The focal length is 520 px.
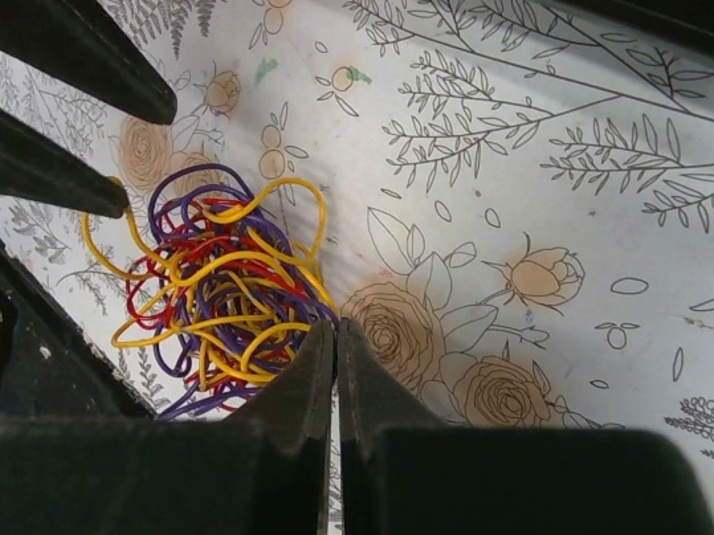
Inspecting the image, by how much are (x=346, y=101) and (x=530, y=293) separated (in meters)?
0.09

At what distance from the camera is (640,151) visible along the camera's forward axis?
128 millimetres

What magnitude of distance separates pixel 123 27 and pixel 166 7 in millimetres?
32

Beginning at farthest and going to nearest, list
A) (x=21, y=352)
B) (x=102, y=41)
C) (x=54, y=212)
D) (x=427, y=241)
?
(x=21, y=352) > (x=54, y=212) > (x=427, y=241) > (x=102, y=41)

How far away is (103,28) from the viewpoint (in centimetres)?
12.1

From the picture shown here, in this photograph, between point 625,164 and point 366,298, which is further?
point 366,298

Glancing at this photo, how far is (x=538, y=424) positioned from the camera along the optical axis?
154 millimetres

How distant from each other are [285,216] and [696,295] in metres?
0.13

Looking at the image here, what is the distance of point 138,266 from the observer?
0.809ft

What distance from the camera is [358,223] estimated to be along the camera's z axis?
0.576 feet

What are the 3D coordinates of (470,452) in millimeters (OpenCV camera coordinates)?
(7, 12, 33)

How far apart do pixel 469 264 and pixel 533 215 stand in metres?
0.02

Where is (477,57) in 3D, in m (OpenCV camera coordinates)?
(0.034, -0.060, 0.148)

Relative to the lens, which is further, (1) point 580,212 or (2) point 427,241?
(2) point 427,241

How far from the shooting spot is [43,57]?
0.13 meters

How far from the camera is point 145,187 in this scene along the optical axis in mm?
238

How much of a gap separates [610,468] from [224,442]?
24 mm

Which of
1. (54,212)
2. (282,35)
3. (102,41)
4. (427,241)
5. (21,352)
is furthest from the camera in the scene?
(21,352)

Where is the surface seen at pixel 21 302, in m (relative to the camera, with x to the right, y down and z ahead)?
(-0.219, 0.023, 0.331)

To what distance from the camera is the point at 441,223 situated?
0.523 feet

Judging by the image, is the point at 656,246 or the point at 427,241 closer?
the point at 656,246

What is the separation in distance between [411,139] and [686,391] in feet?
0.33

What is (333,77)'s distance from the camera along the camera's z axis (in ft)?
0.57
